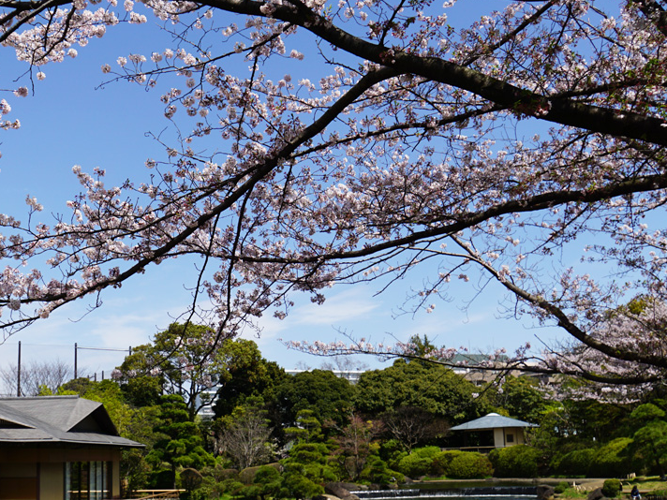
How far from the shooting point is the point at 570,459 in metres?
26.5

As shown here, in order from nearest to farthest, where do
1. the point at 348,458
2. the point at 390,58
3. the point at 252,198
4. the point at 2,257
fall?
the point at 390,58
the point at 2,257
the point at 252,198
the point at 348,458

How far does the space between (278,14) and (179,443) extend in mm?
22048

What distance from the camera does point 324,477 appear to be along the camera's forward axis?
26.4m

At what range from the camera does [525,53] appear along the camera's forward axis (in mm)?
4355

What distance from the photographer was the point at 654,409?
2297cm

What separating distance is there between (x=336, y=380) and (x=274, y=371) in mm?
3180

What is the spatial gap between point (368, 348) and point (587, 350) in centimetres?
443

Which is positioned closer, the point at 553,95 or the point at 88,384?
the point at 553,95

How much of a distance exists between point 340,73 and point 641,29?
9.21ft

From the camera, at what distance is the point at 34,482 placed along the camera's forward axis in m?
17.0

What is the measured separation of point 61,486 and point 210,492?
7982 millimetres

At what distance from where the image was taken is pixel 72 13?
303cm

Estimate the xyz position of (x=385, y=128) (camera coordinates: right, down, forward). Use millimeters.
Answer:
(319, -770, 4405)

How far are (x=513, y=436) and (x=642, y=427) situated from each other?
1248cm

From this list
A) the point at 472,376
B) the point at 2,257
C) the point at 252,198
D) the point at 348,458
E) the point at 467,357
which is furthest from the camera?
the point at 472,376

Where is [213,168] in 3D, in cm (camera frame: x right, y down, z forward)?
(-85, -58, 474)

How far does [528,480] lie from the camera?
27.4 meters

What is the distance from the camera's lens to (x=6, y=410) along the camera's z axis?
62.1 ft

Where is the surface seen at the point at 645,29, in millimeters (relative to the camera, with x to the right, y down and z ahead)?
(1551, -1109, 3653)

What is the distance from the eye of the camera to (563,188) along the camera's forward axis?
440 cm

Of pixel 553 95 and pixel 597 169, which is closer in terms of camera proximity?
pixel 553 95

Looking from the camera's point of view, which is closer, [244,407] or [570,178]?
[570,178]
